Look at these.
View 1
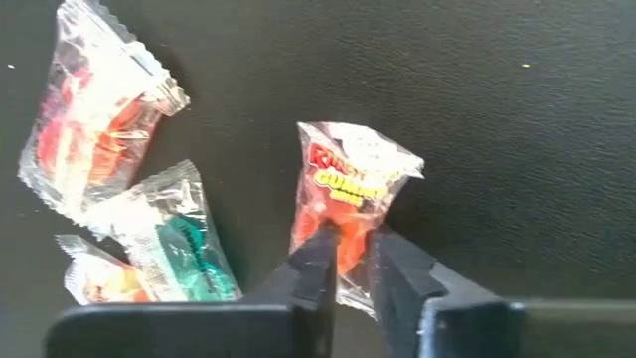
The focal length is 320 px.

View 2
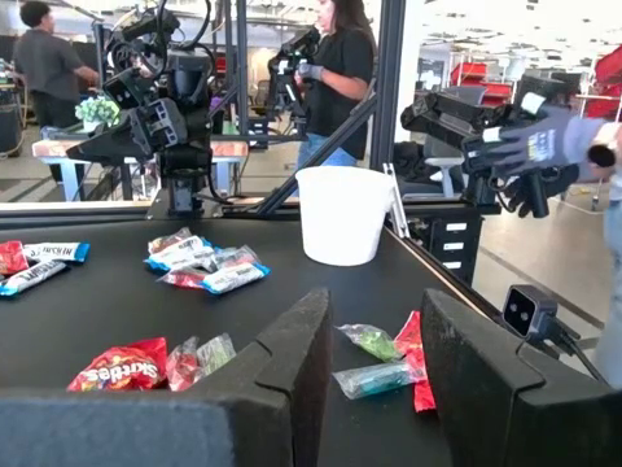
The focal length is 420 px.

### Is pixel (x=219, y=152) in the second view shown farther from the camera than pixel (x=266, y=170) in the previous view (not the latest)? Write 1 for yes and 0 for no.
1

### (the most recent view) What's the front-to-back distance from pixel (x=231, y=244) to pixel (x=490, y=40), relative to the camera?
354.0 cm

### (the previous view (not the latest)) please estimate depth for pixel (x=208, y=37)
9.2 cm

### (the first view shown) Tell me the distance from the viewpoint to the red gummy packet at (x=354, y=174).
8.7 cm

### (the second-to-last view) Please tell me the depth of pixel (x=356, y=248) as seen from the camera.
9.4 cm

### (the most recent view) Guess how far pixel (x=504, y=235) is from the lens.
352.1 cm

